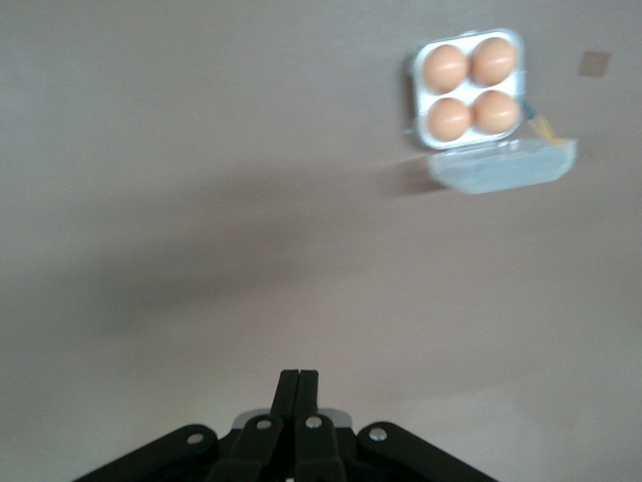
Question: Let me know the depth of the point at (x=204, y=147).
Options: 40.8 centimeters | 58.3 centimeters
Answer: 40.8 centimeters

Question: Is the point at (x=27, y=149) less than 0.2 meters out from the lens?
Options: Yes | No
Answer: No

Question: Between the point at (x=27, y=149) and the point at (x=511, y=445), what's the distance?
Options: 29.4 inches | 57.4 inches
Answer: 29.4 inches

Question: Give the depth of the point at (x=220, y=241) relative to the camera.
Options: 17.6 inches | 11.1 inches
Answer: 17.6 inches

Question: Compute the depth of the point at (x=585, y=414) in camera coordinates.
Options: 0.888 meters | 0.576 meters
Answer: 0.576 meters

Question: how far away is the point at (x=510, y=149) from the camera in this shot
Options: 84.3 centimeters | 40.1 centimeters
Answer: 40.1 centimeters

